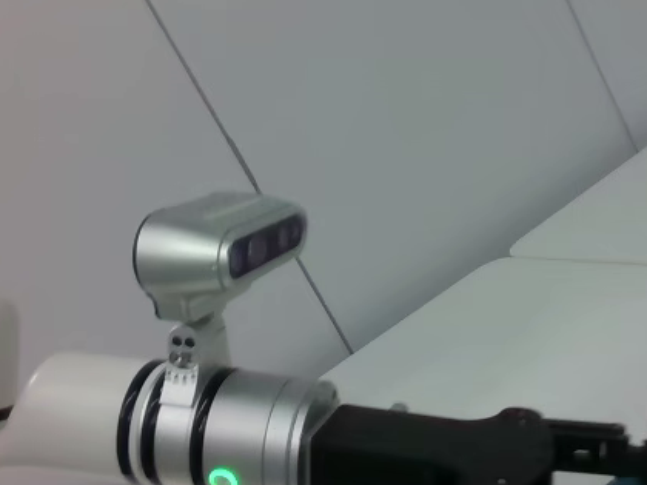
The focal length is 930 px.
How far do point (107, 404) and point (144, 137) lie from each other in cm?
42.7

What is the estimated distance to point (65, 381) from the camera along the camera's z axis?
1.489 feet

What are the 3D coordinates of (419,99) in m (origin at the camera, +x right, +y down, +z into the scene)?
(0.095, -0.142, 0.916)

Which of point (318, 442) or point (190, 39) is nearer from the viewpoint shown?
point (318, 442)

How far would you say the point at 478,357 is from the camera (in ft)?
2.352

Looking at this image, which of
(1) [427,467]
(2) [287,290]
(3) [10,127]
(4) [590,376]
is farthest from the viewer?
(2) [287,290]

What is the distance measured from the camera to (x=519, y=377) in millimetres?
649

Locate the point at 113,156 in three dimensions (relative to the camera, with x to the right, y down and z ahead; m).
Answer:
(-0.181, -0.075, 0.824)

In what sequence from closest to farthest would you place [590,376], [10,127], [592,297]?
[590,376], [592,297], [10,127]

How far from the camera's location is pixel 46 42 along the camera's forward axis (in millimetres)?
795

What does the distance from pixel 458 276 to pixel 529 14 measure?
0.278 metres

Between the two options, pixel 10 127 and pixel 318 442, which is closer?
pixel 318 442

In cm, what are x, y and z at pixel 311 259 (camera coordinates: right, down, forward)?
(-1.1, 1.6, 90.1)

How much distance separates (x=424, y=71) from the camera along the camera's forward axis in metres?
0.914

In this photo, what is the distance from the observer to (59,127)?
80.6 centimetres

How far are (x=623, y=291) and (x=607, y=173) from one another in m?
0.343

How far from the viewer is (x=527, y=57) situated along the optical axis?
0.949 m

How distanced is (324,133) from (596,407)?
1.383 feet

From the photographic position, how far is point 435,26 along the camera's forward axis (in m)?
0.912

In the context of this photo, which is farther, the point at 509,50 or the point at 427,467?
the point at 509,50

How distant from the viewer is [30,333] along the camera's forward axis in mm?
819

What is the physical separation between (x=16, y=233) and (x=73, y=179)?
0.211ft

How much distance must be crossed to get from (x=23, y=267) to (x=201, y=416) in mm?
433
